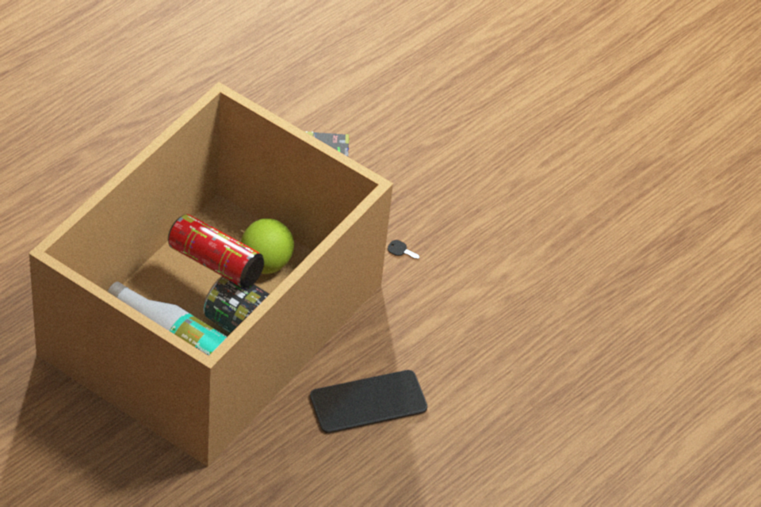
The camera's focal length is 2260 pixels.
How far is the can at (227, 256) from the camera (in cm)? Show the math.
True size ~ 14.2 cm
Edges: (171, 226), (260, 275)
Size in the image = sqrt((260 - 171)**2 + (275 - 226)**2) = 102 px
Depth = focal length * true size / size in the image = 2260 * 14.2 / 102 = 314.6 cm
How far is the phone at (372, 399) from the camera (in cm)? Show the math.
True size ~ 15.1 cm
Edges: (315, 412), (421, 389)
Size in the image = sqrt((421 - 315)**2 + (412 - 389)**2) = 108 px
Depth = focal length * true size / size in the image = 2260 * 15.1 / 108 = 316.0 cm
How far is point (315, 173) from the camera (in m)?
3.14
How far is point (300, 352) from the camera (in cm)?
309.7
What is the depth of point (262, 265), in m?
3.11
